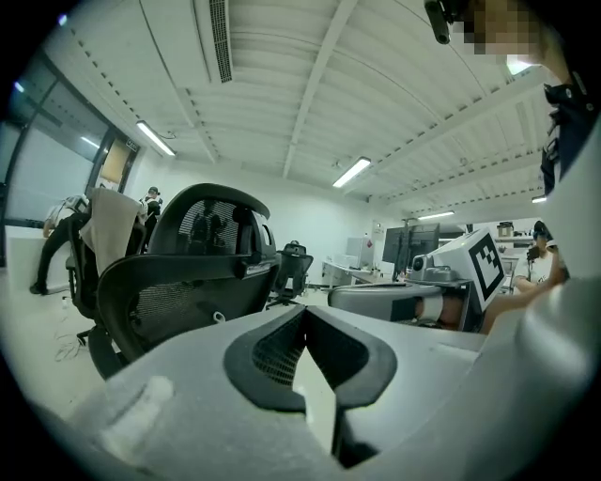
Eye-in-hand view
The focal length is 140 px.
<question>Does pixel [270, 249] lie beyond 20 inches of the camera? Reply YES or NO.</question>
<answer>NO</answer>
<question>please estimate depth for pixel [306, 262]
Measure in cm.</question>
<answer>199.9 centimetres</answer>
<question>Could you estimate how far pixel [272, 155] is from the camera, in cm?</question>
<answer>278.4 centimetres</answer>
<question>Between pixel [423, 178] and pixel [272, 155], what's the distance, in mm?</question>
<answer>3376 millimetres</answer>
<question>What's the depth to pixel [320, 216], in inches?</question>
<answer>143.0 inches</answer>
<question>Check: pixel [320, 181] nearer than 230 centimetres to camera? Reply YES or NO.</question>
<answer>NO</answer>
